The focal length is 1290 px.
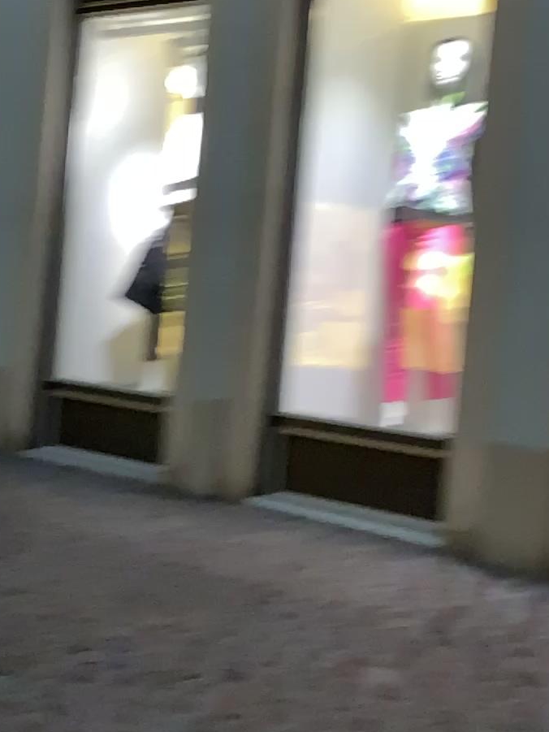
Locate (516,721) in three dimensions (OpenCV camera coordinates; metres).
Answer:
(0.58, 0.85, 3.16)

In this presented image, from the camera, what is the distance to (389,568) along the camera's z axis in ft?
14.5

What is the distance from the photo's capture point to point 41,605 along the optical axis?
12.4ft

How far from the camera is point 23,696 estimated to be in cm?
314

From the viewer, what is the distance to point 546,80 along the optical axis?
14.8 feet

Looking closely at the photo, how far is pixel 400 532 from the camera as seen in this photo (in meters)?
4.99

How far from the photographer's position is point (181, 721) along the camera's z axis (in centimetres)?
304

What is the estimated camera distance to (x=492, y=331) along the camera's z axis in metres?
4.63

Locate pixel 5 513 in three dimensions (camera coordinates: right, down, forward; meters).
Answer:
(-1.02, 0.56, 4.94)

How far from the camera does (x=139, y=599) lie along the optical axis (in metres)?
3.90

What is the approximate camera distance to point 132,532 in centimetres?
476
